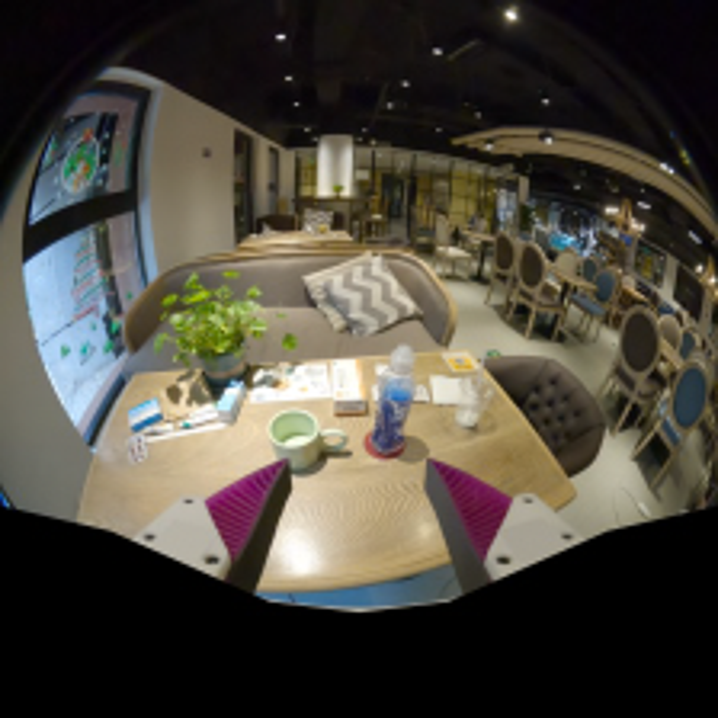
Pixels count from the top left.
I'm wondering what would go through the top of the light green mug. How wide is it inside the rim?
0.093m

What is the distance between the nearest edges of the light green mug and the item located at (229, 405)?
0.131m

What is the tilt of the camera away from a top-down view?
56 deg

